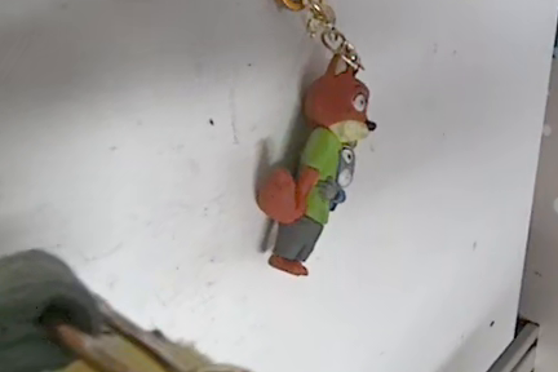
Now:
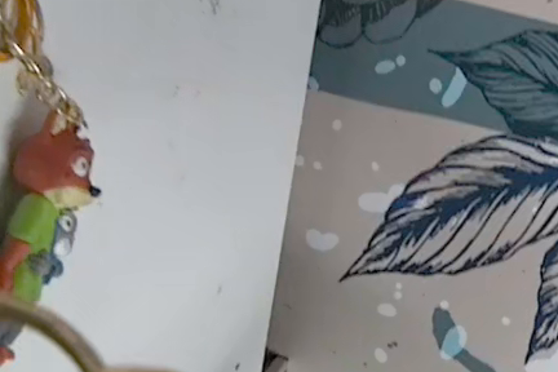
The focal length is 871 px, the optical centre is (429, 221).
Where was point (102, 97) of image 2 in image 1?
[371, 47]
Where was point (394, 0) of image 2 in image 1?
out of view
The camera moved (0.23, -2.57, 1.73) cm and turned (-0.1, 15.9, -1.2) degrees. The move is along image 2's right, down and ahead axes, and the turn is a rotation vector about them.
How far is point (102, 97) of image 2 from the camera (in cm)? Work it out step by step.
Match in image 1: (371, 47)
Lens distortion: small, but non-square pixels can throw off triangulation
Estimated depth ≈ 33.1 cm
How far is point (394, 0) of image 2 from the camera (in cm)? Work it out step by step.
Match in image 1: out of view, so can't triangulate
Estimated depth ≈ 66.2 cm
